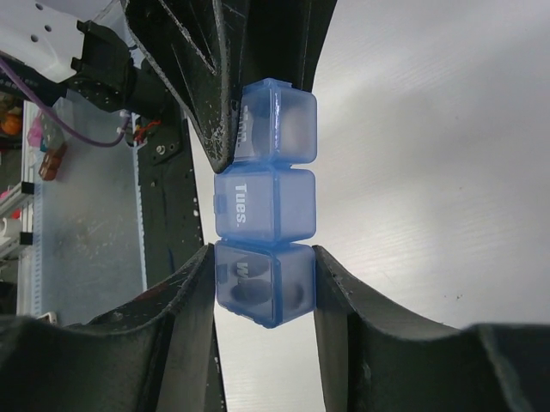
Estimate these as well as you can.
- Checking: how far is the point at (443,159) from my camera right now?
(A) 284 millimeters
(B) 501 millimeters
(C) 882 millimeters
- A
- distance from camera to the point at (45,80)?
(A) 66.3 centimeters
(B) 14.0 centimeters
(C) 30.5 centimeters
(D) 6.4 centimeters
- A
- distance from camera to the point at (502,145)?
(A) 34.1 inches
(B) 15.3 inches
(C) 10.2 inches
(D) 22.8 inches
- C
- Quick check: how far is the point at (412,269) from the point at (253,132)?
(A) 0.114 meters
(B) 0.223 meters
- B
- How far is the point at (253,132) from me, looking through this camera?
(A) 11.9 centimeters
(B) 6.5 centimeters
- A
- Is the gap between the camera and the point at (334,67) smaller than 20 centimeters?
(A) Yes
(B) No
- B
